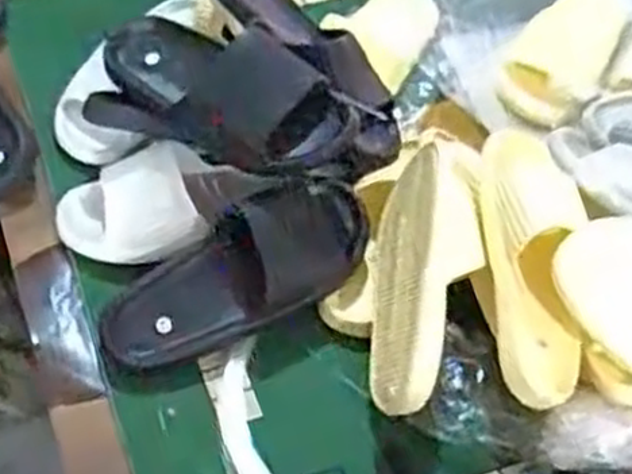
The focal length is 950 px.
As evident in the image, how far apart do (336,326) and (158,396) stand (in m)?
0.175

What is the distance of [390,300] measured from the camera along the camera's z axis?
0.845 metres

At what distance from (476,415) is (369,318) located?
0.131m

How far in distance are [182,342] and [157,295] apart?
0.053 m

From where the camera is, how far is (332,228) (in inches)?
34.85

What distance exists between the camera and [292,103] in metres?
0.882

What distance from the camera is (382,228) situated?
2.953 ft

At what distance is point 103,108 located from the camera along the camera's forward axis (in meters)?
0.908

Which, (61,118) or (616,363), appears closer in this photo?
(616,363)

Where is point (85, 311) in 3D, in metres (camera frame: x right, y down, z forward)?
(-0.217, 0.070, 0.876)

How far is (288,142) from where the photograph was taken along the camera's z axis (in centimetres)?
86.9

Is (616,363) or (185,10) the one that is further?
(185,10)

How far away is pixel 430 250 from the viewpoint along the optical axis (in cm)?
83.3

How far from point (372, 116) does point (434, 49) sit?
0.230 m

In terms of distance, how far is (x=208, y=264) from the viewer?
870 millimetres

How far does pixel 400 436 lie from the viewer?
839 mm

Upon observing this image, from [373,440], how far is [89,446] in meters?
0.254

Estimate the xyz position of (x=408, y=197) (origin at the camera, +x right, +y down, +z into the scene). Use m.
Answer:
(0.083, -0.035, 0.877)

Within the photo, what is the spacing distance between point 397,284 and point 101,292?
0.277 m

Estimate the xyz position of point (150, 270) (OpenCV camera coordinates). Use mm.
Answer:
(-157, 32, 885)
